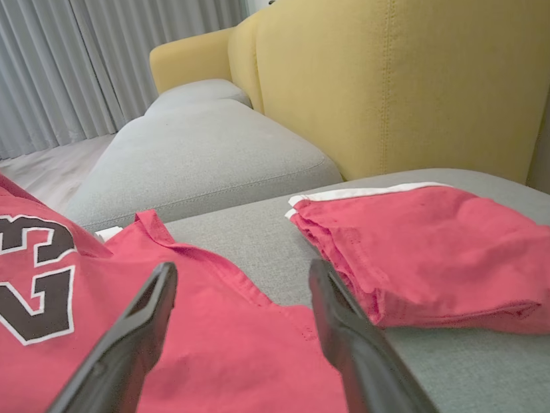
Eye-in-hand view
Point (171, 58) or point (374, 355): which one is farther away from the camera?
point (171, 58)
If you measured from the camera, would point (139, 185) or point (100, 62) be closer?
point (139, 185)
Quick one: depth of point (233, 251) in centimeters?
30.1
